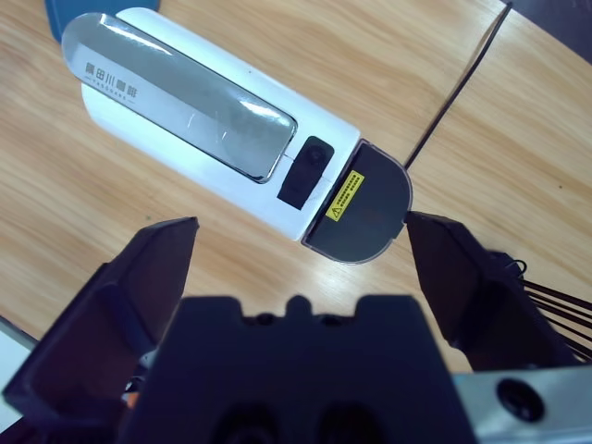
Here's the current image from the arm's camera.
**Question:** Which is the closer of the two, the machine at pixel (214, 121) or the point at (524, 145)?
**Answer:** machine at pixel (214, 121)

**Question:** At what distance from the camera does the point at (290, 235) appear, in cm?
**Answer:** 20.8

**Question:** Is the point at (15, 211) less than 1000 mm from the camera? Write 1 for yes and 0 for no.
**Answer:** 1

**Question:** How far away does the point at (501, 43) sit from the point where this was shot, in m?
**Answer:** 0.373

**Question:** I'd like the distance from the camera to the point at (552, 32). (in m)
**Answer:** 0.368

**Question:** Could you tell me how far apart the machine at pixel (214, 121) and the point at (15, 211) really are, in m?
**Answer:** 0.457

